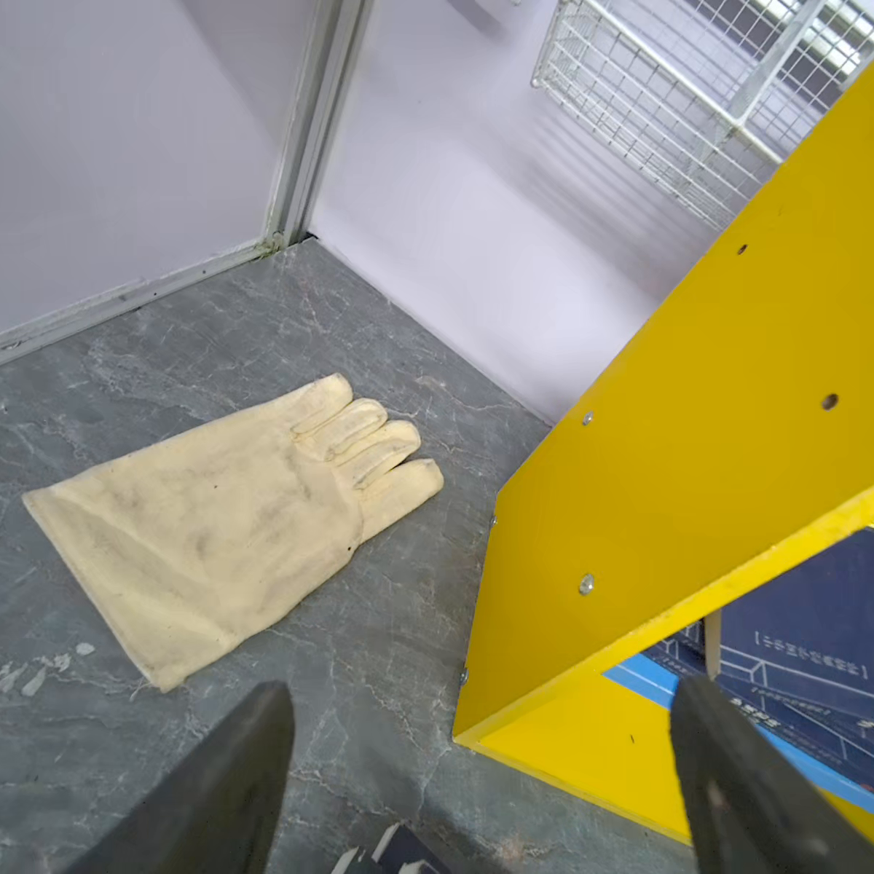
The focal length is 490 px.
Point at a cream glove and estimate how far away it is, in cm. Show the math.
Pixel: (198, 532)
Edge pixels: (90, 597), (383, 408)
Span in pixels = √((383 − 90)² + (597 − 408)²) = 349 px
Physical span ≈ 22.9 cm
Depth = focal length × physical span ÷ span in pixels = 490 × 22.9 ÷ 349 = 32.2 cm
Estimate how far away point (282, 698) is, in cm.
9.2
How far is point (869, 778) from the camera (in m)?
0.232
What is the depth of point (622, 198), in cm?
46.4
